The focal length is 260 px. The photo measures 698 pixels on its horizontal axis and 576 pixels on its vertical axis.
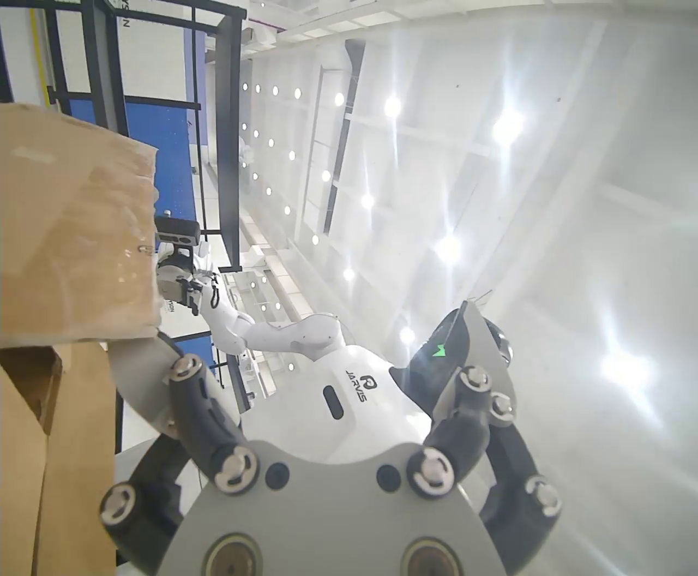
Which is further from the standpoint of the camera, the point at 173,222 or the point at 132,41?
the point at 132,41

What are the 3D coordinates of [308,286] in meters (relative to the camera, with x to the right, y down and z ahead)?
(-0.601, -0.157, 6.223)

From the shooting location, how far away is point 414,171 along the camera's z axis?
4287 millimetres

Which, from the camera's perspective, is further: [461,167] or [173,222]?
[461,167]

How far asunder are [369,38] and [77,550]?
5.815 m

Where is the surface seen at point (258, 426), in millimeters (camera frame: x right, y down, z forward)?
(-147, 264, 507)

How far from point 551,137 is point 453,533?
4.316 meters

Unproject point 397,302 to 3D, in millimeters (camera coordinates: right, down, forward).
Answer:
(1145, 176, 4706)

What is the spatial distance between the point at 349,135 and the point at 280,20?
2.115m

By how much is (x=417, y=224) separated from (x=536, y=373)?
9.073 ft

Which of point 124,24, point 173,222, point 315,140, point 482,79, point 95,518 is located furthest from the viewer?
point 315,140

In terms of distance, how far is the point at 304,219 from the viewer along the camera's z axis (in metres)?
6.133

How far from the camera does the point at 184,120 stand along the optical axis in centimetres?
233.4

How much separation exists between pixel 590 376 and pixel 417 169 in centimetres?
357.4

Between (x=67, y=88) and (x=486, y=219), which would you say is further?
(x=486, y=219)

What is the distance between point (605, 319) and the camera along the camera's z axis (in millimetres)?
2331

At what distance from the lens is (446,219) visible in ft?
13.438

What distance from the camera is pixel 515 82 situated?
304.3 centimetres

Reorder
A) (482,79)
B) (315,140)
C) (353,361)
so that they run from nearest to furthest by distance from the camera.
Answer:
(353,361) → (482,79) → (315,140)

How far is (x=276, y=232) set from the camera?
258.23 inches

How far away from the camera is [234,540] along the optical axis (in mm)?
46

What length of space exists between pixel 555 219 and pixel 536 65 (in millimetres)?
1873

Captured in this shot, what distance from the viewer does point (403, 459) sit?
61 millimetres
